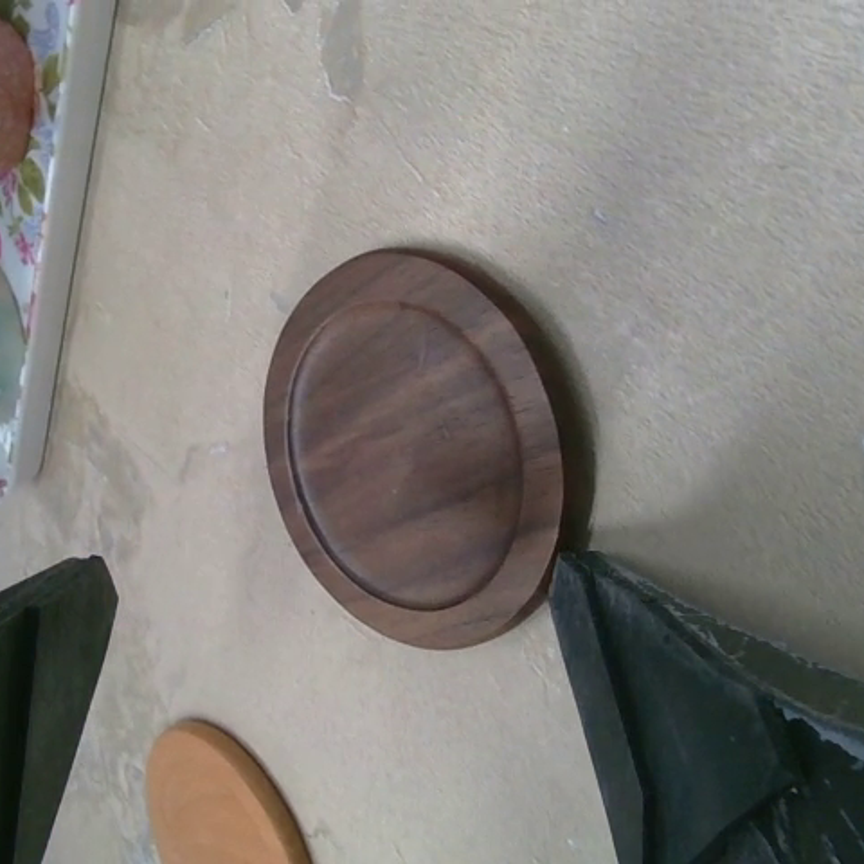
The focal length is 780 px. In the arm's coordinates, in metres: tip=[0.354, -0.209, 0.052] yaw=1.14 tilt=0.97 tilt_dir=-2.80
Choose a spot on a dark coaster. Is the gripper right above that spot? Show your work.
Dark coaster: pixel (413, 449)
Where the gripper would land: (438, 536)
Gap right in the picture ≈ -0.007 m
Gap up in the picture ≈ 0.018 m
Picture right, in the arm's axes = (cos(yaw), sin(yaw)) = (cos(1.14), sin(1.14)) = (0.418, 0.909)
Picture up, in the arm's axes = (-sin(yaw), cos(yaw)) = (-0.909, 0.418)
Move = gap right × picture right + gap up × picture up = -0.007 × (0.418, 0.909) + 0.018 × (-0.909, 0.418) = (-0.019, 0.001) m
New position = tip + move = (0.354, -0.209) + (-0.019, 0.001) = (0.335, -0.208) m
Length of the move = √((-0.019)² + 0.001²) = 0.019 m
Lined up (within 0.02 m)? 0.019 < 0.02, so yes
